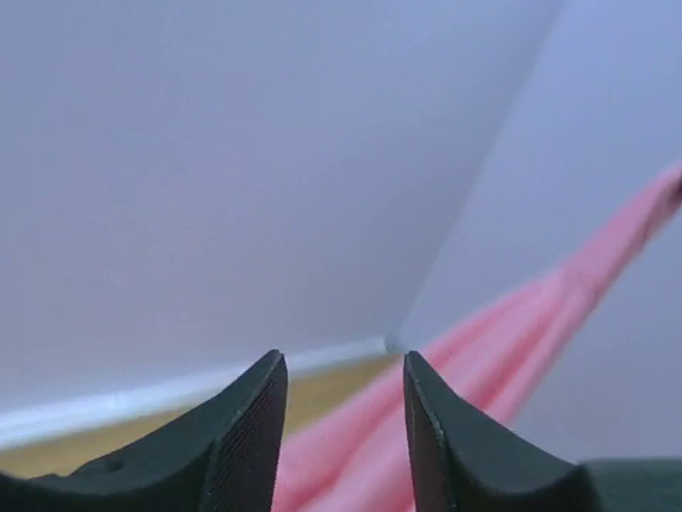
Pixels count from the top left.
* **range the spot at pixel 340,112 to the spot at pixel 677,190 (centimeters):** 45.2
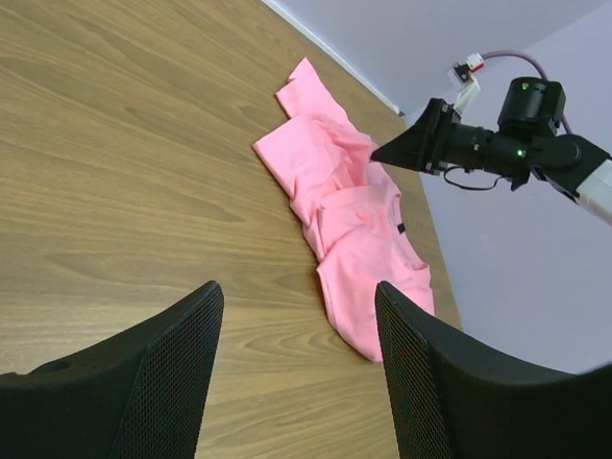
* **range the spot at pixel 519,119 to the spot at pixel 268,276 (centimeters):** 37.2
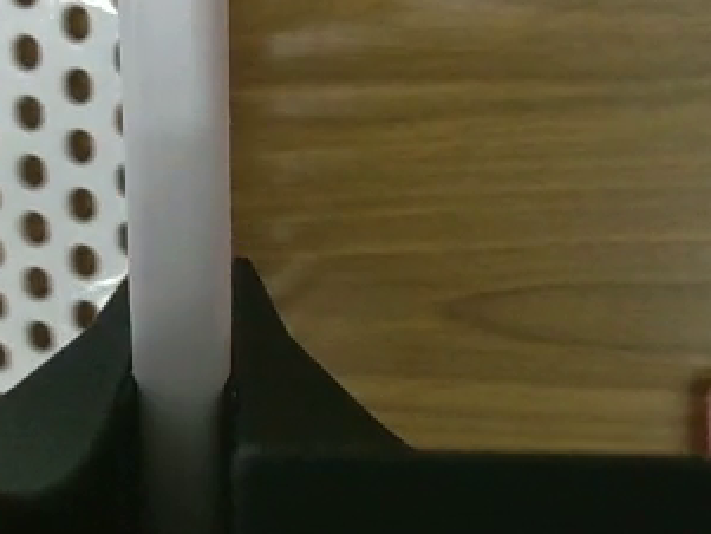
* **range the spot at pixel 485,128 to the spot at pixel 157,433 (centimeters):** 9.2
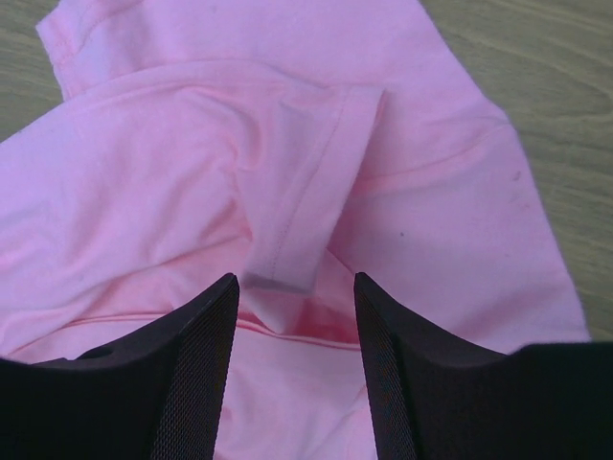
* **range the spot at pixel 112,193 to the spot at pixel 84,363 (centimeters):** 15.7
